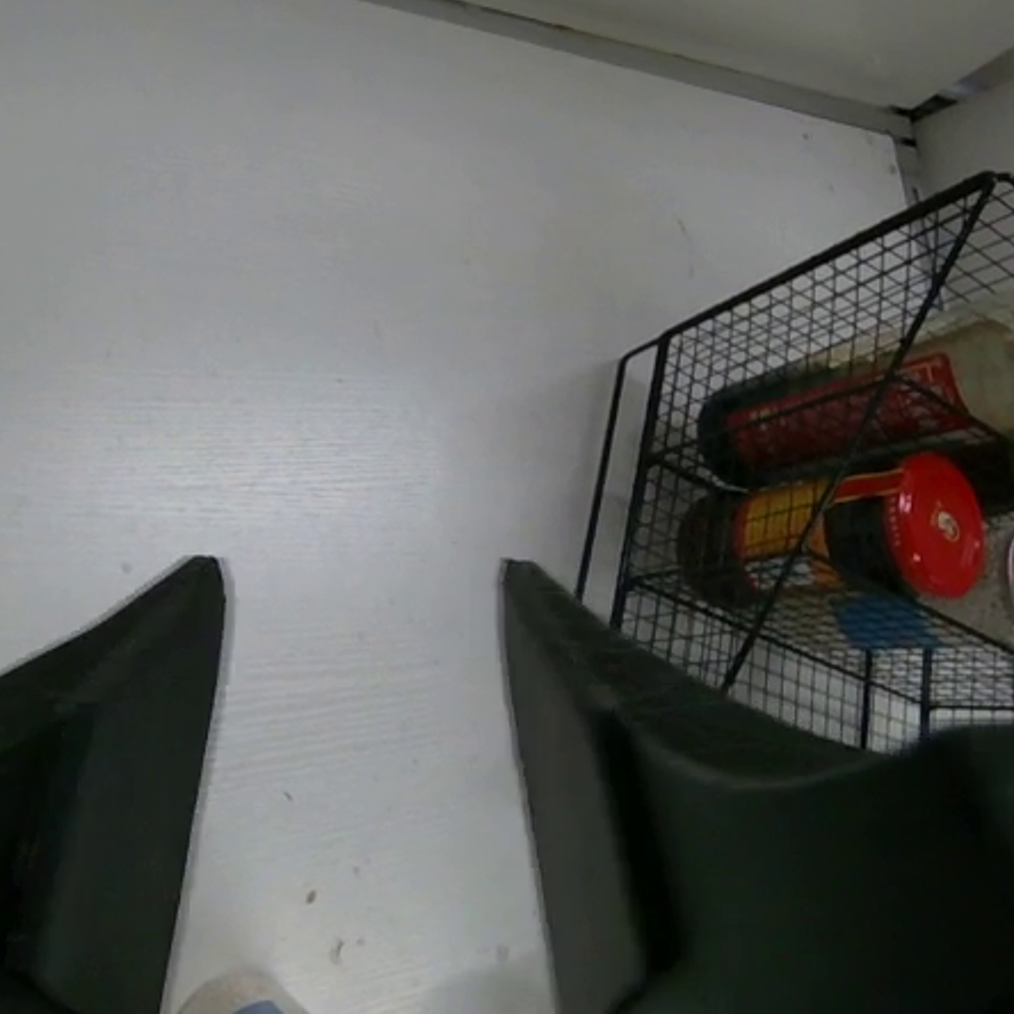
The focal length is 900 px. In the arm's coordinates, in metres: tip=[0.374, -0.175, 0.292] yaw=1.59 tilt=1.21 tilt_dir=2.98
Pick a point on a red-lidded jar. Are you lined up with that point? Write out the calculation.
Red-lidded jar: pixel (900, 528)
Spot straight below the gripper: (112, 674)
Error right in the picture ≈ 0.297 m
Error up in the picture ≈ 0.057 m
Picture right, in the arm's axes = (cos(yaw), sin(yaw)) = (cos(1.59), sin(1.59)) = (-0.019, 1.000)
Picture up, in the arm's axes = (-sin(yaw), cos(yaw)) = (-1.000, -0.019)
Move = error right · picture right + error up · picture up = 0.297 · (-0.019, 1.000) + 0.057 · (-1.000, -0.019) = (-0.063, 0.296) m
Goal = tip + move = (0.374, -0.175) + (-0.063, 0.296) = (0.311, 0.121) m
Distance to move = √((-0.063)² + 0.296²) = 0.303 m
Lined up (within 0.02 m)? 0.303 ≥ 0.02, so no
